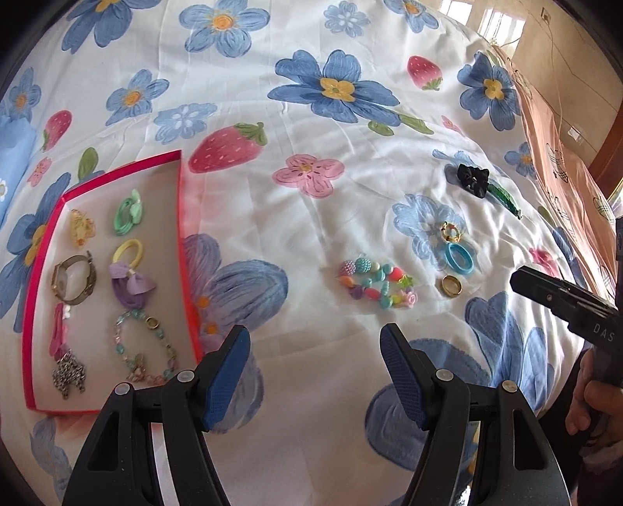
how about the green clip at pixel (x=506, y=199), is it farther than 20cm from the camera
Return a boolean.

True

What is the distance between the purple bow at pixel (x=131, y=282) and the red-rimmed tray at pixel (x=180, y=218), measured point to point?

7.4cm

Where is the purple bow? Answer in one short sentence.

The purple bow is in the tray with the pinkish-red rim.

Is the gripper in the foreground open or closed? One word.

Open

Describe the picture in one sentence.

An open black gripper is over a white fabric printed with blue flowers and strawberries, with hair accessories and jewelry both in a shallow tray and loose on the fabric, and a hand holding a black device at the right.

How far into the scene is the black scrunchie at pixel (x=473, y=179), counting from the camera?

30.0cm

